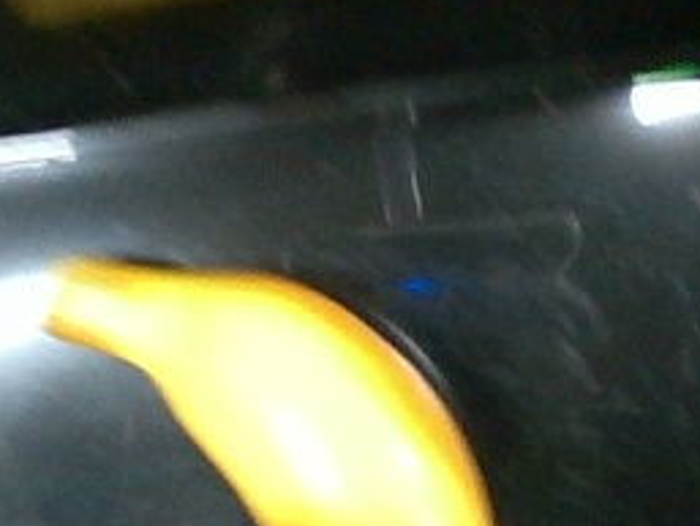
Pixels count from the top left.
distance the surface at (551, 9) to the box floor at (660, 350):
7.6 centimeters
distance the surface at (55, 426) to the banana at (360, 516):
7.6 centimeters
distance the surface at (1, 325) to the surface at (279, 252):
6.0 centimeters
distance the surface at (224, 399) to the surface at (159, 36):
6.5 centimeters
